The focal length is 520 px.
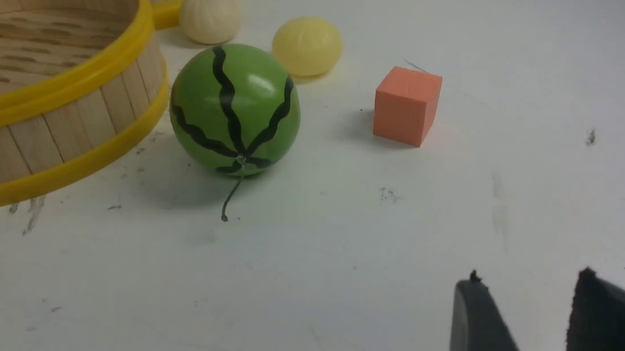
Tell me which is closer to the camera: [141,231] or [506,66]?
[141,231]

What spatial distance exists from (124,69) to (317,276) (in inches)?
6.89

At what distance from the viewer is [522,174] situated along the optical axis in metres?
0.324

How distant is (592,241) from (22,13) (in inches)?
18.17

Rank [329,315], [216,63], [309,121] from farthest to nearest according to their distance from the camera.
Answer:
[309,121]
[216,63]
[329,315]

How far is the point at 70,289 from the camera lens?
26.6 cm

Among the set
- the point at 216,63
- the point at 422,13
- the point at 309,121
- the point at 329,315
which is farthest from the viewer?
the point at 422,13

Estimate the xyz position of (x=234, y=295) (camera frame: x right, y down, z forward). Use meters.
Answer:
(-0.039, 0.060, 0.259)

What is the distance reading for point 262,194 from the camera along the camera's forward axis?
31.3 centimetres

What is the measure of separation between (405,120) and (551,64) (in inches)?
6.28

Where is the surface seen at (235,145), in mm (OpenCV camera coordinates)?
(-42, -17, 287)

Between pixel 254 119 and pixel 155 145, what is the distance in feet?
0.336

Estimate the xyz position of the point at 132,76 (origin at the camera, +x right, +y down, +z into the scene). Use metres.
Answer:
(-0.113, -0.062, 0.331)

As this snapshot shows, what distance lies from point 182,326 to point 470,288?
6.97 inches

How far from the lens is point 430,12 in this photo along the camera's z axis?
49.0 centimetres

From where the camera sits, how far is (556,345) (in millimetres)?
236

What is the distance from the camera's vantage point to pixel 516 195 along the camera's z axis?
310 millimetres

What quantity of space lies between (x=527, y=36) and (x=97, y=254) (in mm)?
383

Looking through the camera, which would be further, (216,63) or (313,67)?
(313,67)

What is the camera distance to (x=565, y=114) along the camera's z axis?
1.203ft

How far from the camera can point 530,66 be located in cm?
41.5

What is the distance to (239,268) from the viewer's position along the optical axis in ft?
0.875

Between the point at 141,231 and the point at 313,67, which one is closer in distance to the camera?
the point at 141,231
